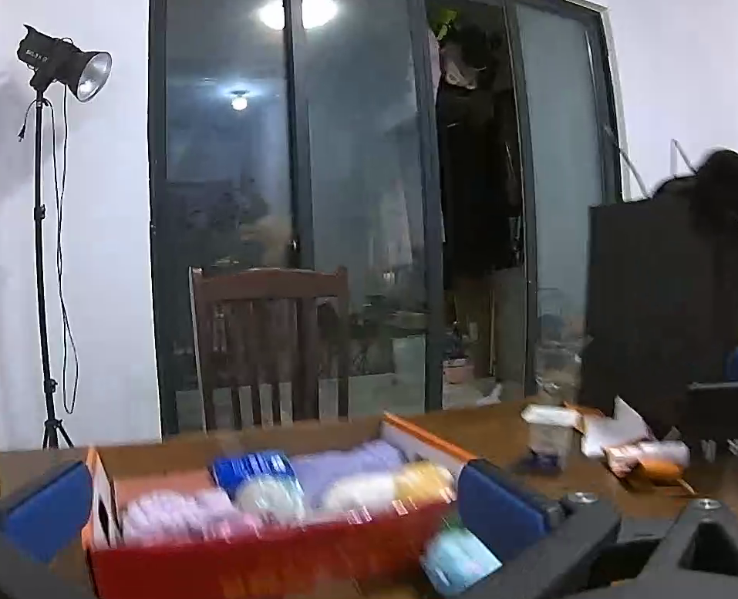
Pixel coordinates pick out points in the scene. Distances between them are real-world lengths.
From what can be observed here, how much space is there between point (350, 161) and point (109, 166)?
96.9 cm

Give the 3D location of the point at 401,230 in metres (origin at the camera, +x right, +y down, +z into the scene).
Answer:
(0.140, -0.293, 2.439)

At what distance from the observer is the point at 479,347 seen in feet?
9.272

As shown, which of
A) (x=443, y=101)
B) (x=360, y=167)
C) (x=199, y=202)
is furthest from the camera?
(x=443, y=101)

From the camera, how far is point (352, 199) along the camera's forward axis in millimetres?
2358

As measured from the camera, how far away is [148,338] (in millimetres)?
1944

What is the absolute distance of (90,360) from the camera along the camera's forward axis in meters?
1.848

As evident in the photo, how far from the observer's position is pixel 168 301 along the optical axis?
2.086 m

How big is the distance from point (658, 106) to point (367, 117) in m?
1.756

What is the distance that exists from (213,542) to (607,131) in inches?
115.28

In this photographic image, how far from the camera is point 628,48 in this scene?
9.035 ft

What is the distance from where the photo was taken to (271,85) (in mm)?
2189

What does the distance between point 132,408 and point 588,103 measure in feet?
8.590

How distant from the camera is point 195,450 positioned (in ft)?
1.824

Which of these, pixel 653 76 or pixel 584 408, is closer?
pixel 584 408

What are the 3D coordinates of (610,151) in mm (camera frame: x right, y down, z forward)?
(1290, -774, 2787)

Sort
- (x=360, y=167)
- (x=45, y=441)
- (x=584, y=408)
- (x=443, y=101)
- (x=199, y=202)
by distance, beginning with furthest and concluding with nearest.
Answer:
(x=443, y=101) → (x=360, y=167) → (x=199, y=202) → (x=45, y=441) → (x=584, y=408)

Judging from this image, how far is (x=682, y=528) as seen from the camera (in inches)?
3.16

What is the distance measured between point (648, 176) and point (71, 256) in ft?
9.130

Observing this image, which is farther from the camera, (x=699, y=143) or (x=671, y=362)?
(x=699, y=143)

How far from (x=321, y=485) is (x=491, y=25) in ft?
8.806

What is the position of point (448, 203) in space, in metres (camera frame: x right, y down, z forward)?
(0.379, -0.451, 2.679)
